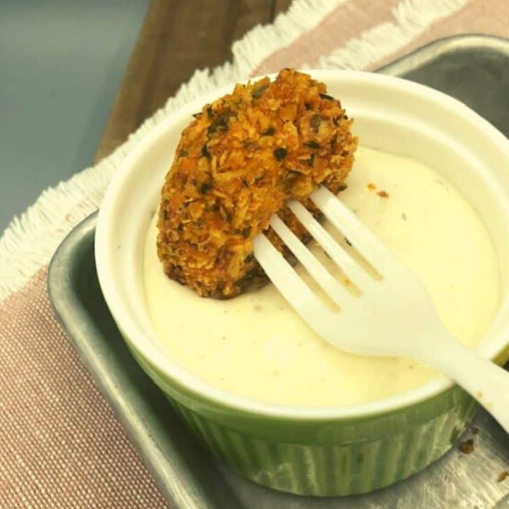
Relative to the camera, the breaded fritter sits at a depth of 25.4 cm.
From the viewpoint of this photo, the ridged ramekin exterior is 24.4 cm away.
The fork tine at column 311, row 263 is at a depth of 26.1 cm.
